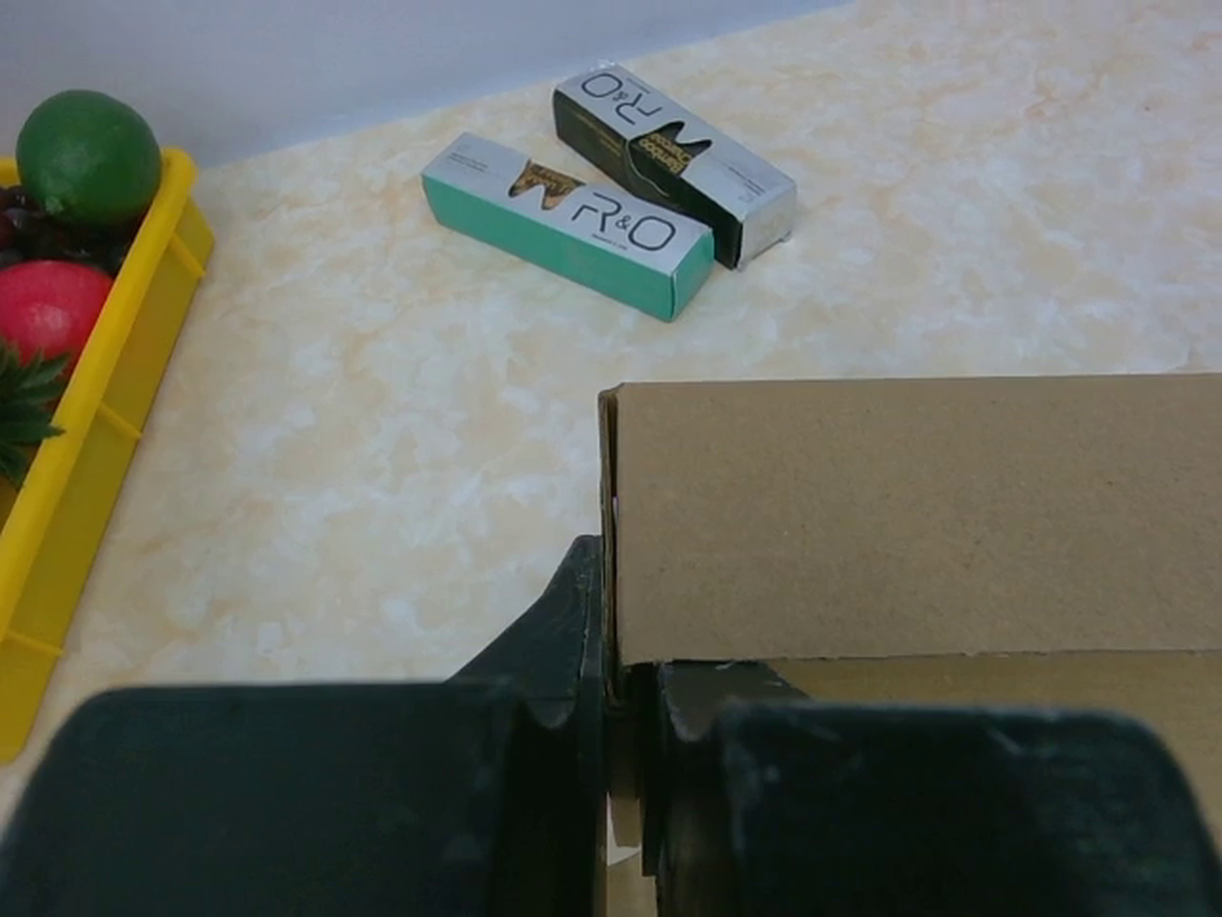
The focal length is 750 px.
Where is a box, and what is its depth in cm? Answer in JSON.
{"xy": [638, 253], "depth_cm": 42.3}
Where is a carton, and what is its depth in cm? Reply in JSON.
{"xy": [902, 539], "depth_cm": 9.5}
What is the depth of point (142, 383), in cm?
42.8
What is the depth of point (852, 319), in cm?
44.1
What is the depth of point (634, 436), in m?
0.108
